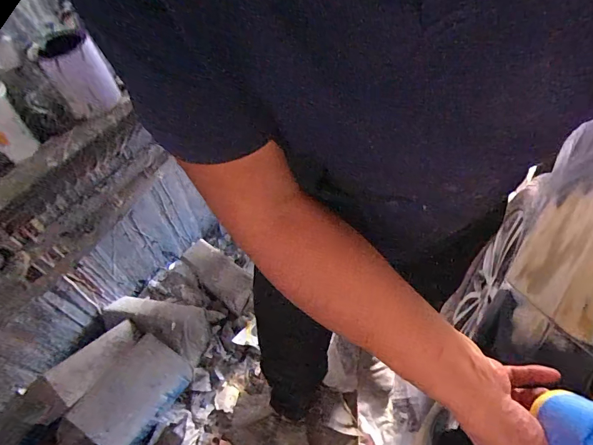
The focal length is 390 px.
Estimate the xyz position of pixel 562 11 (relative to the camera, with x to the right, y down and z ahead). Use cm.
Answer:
(20.0, -15.9, 29.4)

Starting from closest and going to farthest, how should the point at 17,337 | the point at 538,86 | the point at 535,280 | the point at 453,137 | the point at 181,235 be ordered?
the point at 538,86
the point at 453,137
the point at 535,280
the point at 17,337
the point at 181,235

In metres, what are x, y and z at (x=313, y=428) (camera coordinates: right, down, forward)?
(0.050, 0.604, 1.149)

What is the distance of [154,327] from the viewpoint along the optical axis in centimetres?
108.2

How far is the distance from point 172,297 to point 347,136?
1017 millimetres

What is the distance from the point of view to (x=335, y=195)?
36.9cm

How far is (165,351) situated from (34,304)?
332 mm

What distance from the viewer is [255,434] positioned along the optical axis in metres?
1.120

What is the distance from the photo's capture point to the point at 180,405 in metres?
1.060

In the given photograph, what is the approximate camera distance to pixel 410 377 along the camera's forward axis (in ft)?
1.116

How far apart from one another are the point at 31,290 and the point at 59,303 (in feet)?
0.556

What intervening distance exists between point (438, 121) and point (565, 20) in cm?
11.3

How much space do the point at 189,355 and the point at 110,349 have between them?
0.206m

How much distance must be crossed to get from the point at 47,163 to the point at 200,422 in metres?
0.796

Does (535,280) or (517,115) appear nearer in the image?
(517,115)

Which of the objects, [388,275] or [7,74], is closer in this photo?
[388,275]

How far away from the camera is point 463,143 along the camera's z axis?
13.90 inches

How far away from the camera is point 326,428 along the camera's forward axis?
115.3 cm

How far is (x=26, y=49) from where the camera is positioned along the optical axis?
686mm

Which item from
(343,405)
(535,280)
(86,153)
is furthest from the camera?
(343,405)

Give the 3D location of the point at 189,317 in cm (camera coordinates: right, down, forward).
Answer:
(-30.7, 27.0, 111.8)

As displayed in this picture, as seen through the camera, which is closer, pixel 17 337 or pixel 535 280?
pixel 535 280

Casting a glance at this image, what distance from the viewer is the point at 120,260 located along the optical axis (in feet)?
3.838
